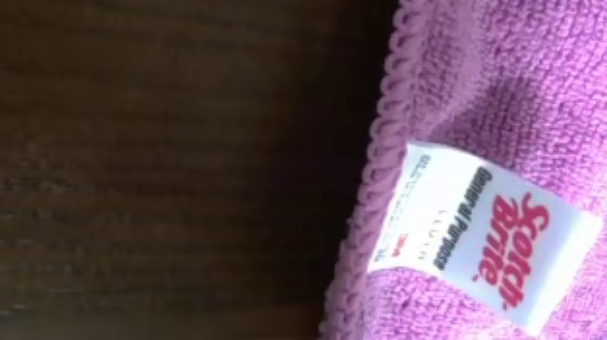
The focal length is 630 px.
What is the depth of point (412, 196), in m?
0.099
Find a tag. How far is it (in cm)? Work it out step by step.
Position in the image: (480, 228)
Opposite edges: (464, 290), (510, 173)
Apparent size = sqrt((510 - 464)^2 + (290 - 173)^2) = 126 px
Real size: about 2.1 cm
Depth = focal length * real size / apparent size = 630 * 2.1 / 126 = 10.5 cm
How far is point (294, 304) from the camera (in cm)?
10.1
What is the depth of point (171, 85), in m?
0.080
